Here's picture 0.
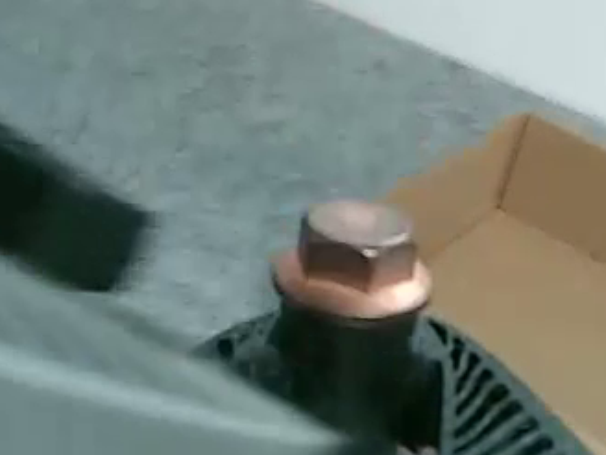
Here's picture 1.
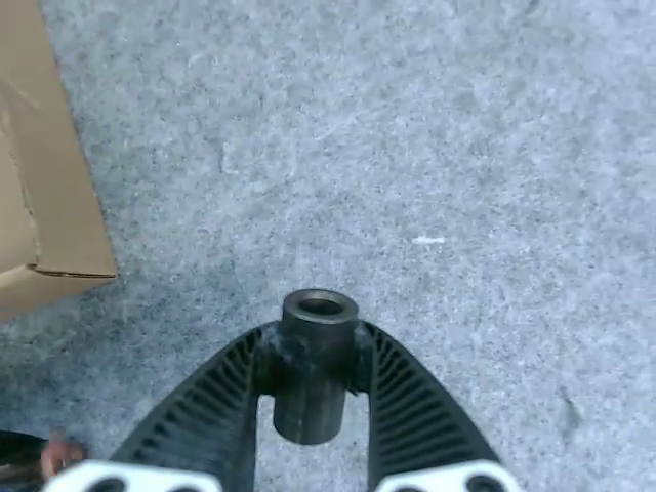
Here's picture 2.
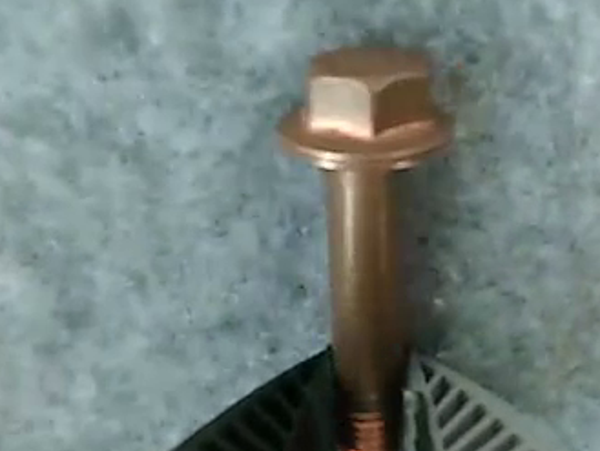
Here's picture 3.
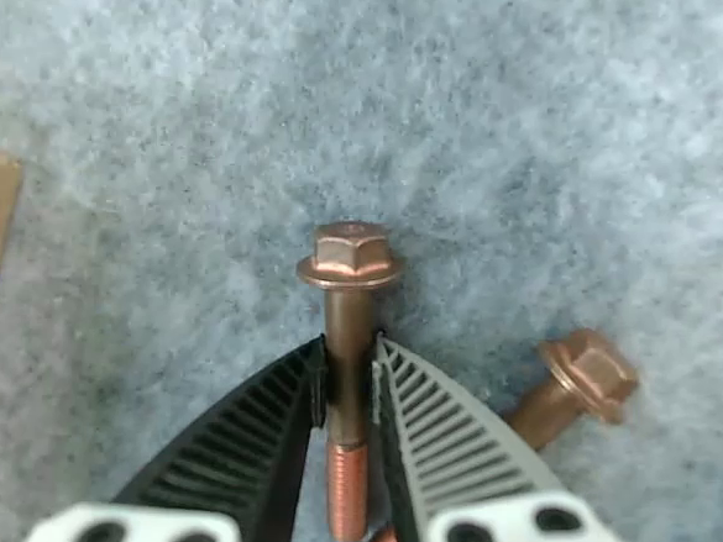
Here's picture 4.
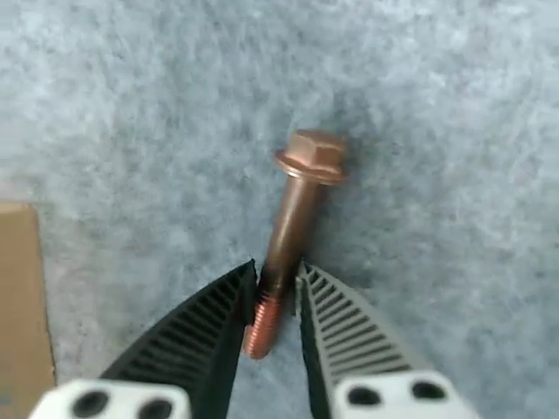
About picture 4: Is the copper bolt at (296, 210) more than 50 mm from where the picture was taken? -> Yes
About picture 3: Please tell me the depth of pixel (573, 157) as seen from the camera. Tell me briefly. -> Along the camera's viewing axis, pixel (573, 157) is 108 mm out.
